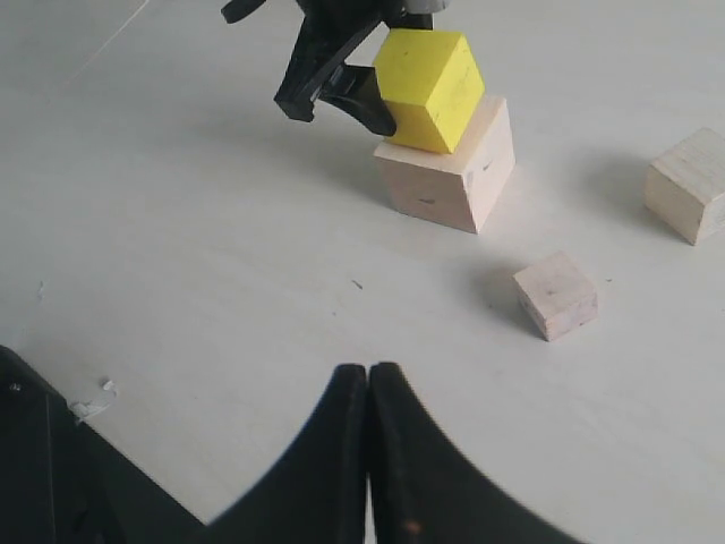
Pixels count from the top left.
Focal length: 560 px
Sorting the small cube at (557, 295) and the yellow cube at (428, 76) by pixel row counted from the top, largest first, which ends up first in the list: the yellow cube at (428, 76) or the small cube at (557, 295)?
the small cube
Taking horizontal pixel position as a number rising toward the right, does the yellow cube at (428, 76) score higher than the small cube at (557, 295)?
no
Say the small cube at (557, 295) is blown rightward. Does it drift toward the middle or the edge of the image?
the edge
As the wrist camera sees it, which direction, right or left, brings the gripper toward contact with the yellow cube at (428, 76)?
right
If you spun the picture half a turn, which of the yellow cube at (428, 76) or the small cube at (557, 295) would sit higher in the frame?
the small cube
